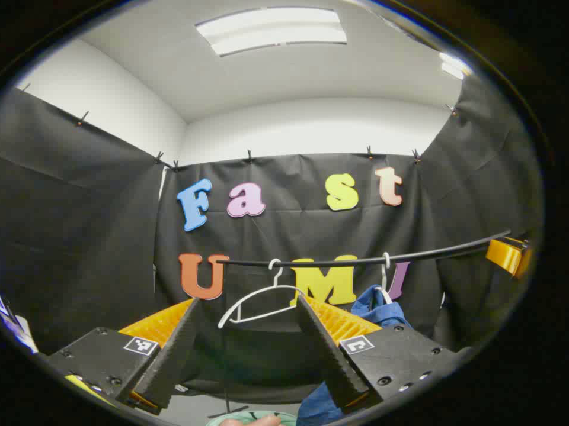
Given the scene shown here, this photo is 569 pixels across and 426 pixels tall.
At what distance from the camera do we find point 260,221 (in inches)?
37.01

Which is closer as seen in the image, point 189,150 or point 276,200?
point 276,200

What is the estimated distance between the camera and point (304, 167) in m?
1.040

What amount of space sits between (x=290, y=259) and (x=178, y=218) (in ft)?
2.245

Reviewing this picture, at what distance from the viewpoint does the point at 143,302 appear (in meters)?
0.629

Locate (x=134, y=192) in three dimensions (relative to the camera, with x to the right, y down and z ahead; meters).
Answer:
(-0.745, -0.126, 0.734)

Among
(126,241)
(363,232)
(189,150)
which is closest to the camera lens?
(126,241)

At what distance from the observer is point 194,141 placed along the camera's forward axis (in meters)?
1.697

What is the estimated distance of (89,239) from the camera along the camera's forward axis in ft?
1.418

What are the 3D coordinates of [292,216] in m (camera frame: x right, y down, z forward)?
(0.041, 0.018, 0.940)

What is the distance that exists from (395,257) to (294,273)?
59.4 cm

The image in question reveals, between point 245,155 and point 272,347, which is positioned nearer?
point 272,347

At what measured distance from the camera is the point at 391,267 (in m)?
0.815

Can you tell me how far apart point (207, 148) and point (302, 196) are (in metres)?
1.219

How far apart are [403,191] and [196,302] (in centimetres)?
115.6

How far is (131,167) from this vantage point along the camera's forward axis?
71.7cm

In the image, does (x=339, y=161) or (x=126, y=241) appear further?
(x=339, y=161)

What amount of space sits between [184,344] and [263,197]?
93.2cm

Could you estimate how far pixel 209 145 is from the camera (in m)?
1.643

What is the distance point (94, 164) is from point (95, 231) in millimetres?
338

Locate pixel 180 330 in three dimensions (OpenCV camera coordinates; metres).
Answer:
(-0.056, 0.078, 0.077)

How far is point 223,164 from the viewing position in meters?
1.082

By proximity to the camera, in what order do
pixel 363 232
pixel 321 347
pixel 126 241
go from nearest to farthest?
pixel 321 347
pixel 126 241
pixel 363 232
